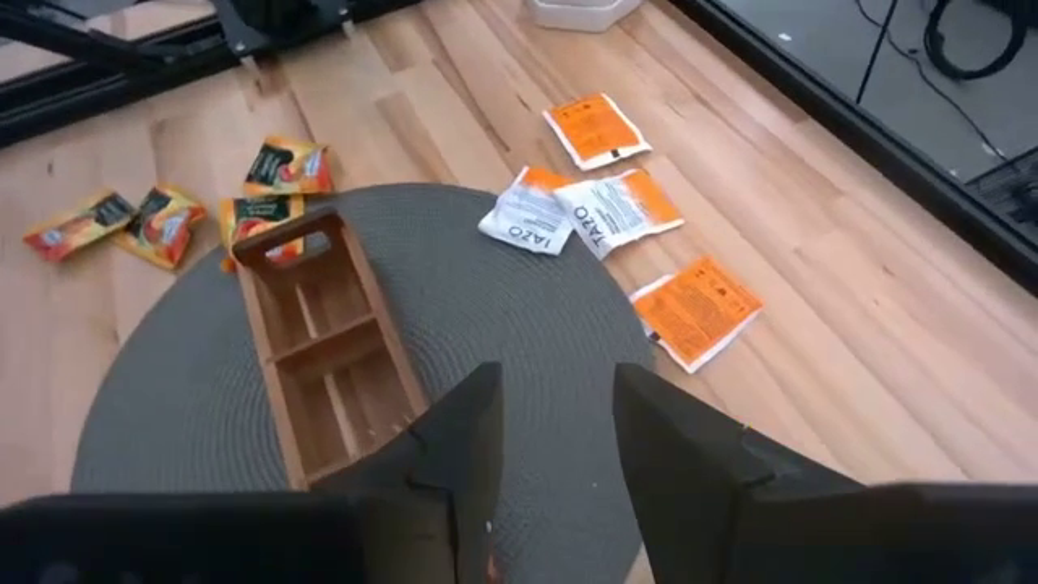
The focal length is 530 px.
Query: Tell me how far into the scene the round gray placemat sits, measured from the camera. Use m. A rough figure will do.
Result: 0.35 m.
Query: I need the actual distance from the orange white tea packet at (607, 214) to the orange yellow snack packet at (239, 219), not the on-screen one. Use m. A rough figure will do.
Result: 0.29 m.
